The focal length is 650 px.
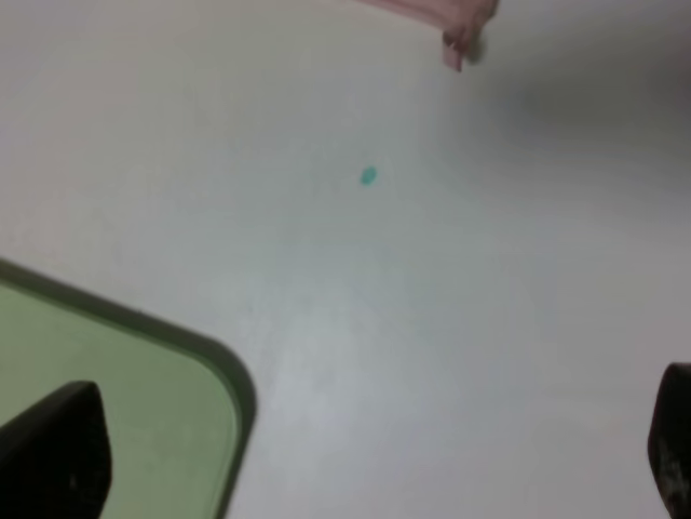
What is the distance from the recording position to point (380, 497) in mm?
303

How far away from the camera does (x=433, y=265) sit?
28.1 cm

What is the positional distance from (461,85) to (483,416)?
14.2cm

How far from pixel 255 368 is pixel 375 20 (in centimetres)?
16.2

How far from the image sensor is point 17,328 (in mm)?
319

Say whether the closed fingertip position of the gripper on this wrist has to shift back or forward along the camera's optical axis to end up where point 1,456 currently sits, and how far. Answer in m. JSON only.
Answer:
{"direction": "back", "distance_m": 0.029}

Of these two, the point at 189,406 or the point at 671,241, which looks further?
the point at 189,406

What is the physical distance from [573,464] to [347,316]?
11.6 centimetres

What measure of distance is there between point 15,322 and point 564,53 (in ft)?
0.91

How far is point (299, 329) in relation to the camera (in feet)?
0.97

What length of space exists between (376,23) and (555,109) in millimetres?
82

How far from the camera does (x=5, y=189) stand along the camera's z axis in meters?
0.31

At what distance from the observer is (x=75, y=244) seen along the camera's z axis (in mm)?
308

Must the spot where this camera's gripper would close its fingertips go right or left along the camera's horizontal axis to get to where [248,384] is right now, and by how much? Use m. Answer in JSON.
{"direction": "left", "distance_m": 0.051}

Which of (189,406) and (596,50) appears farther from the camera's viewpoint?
(189,406)

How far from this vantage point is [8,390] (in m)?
0.33

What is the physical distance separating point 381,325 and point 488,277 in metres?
0.05

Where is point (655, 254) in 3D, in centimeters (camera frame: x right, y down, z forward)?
(12.2, -0.4, 26.5)

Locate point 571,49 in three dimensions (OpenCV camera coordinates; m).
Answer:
(0.088, -0.085, 0.263)

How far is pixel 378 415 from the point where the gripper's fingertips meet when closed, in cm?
17.6

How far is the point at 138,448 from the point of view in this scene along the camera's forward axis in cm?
31.8

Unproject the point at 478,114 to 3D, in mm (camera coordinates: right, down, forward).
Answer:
(53, -62, 271)

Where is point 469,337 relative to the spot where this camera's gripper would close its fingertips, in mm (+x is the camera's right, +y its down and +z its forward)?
(48, 2, 159)

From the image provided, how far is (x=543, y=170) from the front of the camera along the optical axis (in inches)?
10.56
